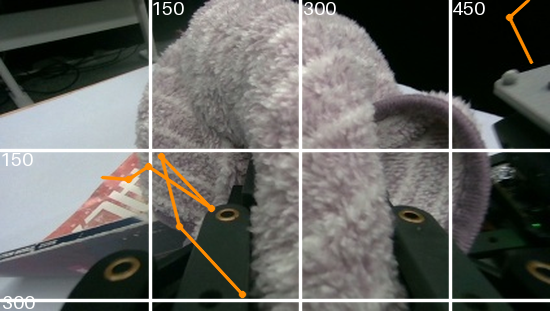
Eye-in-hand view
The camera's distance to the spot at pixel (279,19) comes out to 87 mm.
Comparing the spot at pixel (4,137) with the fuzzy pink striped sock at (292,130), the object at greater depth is the spot at pixel (4,137).
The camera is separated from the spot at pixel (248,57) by 85 mm.
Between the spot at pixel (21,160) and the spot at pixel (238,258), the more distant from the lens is the spot at pixel (21,160).
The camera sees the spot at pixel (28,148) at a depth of 290 mm.
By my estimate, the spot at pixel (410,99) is 87 mm from the camera.
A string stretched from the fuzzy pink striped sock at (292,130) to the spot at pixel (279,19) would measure 41 mm.
